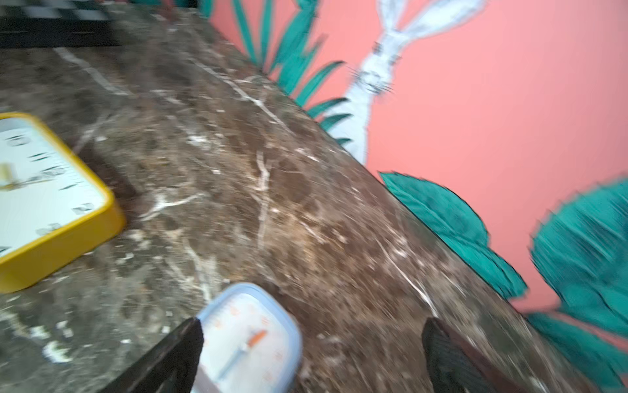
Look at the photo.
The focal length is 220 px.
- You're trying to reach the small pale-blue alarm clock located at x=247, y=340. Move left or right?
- Left.
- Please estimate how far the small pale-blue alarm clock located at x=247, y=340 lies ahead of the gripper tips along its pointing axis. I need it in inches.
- 2.2 inches or so.
